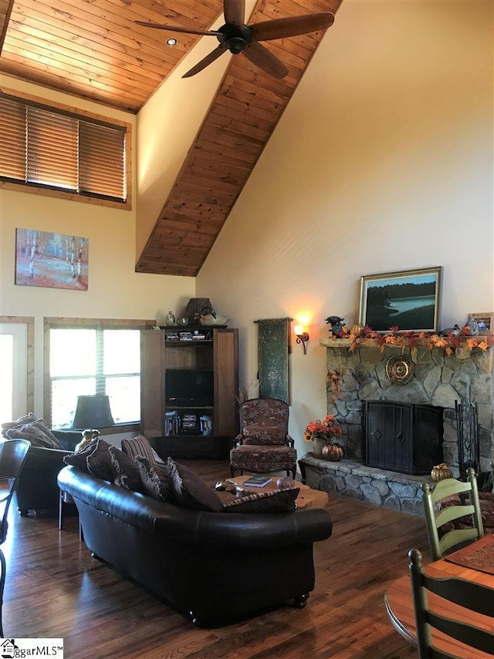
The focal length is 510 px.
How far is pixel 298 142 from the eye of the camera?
6.89m

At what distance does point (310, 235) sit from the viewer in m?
6.71

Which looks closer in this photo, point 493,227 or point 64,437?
point 493,227

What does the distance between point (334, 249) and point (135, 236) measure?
328cm

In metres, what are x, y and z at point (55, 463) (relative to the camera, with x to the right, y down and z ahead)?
(-1.87, 1.31, 4.96)

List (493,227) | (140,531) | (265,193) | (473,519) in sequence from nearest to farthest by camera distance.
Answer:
(473,519)
(140,531)
(493,227)
(265,193)

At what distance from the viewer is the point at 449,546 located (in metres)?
2.30

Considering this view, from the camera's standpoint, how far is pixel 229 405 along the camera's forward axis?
25.4 feet

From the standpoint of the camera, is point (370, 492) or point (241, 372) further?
point (241, 372)

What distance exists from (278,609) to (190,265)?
20.0 feet

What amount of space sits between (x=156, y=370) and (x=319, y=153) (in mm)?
3907

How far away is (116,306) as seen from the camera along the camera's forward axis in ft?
25.4

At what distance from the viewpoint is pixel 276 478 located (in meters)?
4.93

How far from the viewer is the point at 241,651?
2795mm

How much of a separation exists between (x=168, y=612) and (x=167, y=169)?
5818mm

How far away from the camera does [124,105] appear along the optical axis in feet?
25.5

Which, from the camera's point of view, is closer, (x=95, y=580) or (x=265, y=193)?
(x=95, y=580)

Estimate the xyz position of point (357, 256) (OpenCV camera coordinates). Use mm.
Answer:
(1332, -882, 6109)

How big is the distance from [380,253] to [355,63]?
93.0 inches

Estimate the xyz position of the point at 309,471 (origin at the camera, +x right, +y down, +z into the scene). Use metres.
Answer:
(0.74, 1.69, 6.04)

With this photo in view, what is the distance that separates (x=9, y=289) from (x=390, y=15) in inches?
225

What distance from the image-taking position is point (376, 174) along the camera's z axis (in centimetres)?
591

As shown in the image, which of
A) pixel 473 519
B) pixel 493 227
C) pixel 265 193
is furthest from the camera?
pixel 265 193
